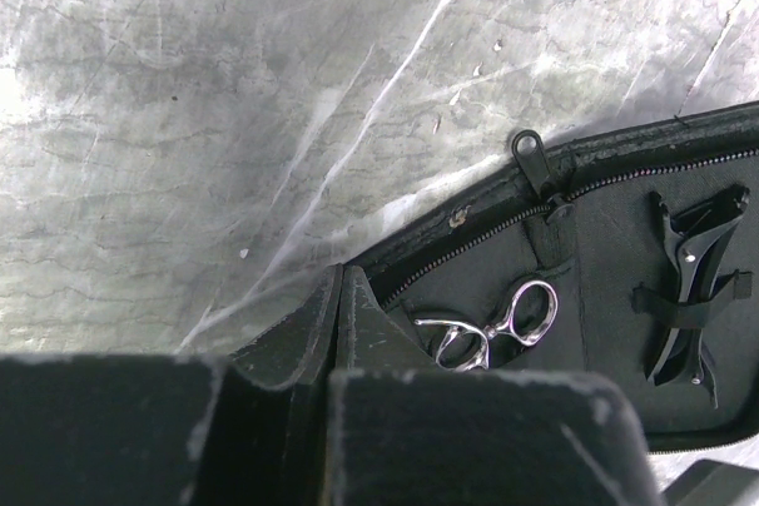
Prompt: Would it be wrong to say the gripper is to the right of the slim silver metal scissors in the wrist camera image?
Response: yes

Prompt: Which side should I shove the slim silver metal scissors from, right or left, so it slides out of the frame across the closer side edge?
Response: left

